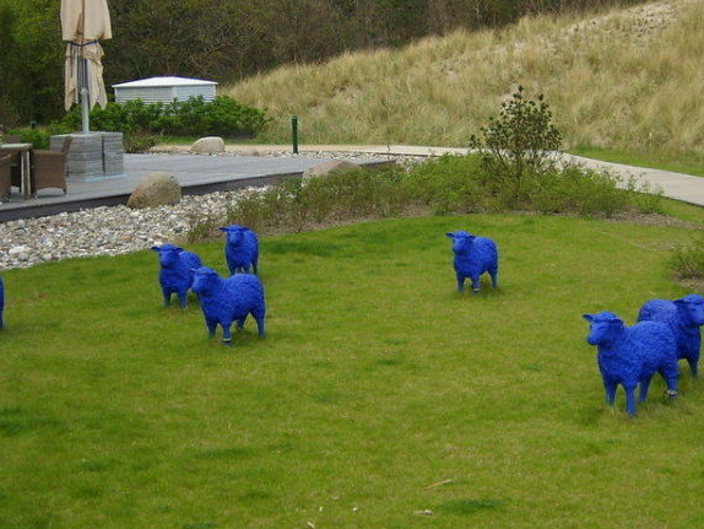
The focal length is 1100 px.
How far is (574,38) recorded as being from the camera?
3363cm

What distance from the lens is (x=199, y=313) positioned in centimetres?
938

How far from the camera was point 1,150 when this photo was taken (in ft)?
48.7

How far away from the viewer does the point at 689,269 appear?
10.4 metres

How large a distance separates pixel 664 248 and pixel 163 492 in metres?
7.69

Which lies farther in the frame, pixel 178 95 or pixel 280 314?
pixel 178 95

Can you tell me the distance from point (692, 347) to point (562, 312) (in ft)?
6.83

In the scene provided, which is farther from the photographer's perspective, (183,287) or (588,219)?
(588,219)

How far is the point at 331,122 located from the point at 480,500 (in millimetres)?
23893

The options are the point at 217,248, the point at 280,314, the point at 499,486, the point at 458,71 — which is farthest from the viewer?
the point at 458,71

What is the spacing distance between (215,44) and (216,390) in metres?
32.3

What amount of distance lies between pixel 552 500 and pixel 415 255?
645 centimetres

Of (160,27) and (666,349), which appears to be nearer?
(666,349)

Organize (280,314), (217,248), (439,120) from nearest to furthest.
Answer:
(280,314), (217,248), (439,120)

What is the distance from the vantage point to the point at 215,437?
6.39 metres

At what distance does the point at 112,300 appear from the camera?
10.0 m

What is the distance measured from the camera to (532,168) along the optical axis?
49.4ft

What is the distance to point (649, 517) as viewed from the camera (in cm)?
523

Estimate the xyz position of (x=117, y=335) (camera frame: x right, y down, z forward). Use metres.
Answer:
(-1.85, 0.56, 8.72)

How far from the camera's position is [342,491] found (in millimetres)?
5575

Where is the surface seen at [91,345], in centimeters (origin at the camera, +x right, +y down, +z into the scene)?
(-199, 62, 845)

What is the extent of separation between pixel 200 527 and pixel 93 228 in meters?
9.04

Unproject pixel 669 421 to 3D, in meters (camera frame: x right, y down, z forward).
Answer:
(1.85, 0.91, 6.52)
